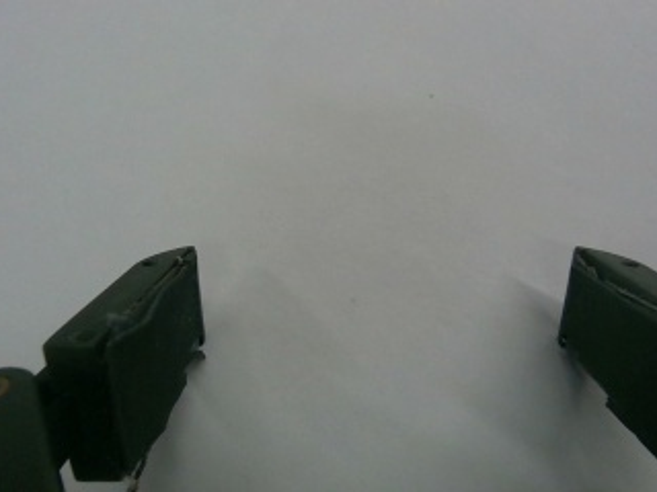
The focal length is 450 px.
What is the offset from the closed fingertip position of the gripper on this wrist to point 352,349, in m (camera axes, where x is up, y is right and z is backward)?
(-0.017, -0.007, 0.011)

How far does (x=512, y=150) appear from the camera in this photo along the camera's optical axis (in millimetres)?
128

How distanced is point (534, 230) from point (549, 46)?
7.7cm

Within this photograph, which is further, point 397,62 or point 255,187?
point 397,62

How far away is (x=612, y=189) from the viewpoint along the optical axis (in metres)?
0.121

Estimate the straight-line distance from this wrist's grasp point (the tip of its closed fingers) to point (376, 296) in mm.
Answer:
8

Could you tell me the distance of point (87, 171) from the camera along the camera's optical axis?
0.127 meters

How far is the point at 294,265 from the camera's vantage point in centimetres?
11.1

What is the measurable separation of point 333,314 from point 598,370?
0.179 feet

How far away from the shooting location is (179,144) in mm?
131

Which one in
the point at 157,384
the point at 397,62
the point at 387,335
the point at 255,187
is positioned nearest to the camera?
the point at 157,384

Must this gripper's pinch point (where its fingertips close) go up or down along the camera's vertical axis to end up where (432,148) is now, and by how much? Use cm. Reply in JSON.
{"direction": "up", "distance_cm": 3.5}

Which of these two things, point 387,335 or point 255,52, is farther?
point 255,52

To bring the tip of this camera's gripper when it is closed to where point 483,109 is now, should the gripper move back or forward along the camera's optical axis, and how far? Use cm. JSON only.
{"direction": "forward", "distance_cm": 2.4}

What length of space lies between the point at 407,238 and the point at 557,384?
0.048 metres

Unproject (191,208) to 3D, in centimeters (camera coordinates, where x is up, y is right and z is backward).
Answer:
(1.0, -3.6, -12.1)

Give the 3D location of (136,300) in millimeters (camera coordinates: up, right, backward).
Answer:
(-8, -30, -70)

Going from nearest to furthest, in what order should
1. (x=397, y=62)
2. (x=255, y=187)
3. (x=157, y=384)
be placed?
1. (x=157, y=384)
2. (x=255, y=187)
3. (x=397, y=62)

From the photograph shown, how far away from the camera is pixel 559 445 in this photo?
91mm

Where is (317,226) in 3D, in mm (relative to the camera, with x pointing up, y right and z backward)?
(5, -3, -117)

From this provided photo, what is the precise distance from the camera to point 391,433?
0.304 ft

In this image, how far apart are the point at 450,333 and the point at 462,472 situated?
29 millimetres

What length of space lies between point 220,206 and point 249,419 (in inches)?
2.18

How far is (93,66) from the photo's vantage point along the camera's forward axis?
0.487 feet

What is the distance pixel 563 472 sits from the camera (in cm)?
8.8

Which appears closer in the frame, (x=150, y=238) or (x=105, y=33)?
(x=150, y=238)

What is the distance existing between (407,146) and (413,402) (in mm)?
71
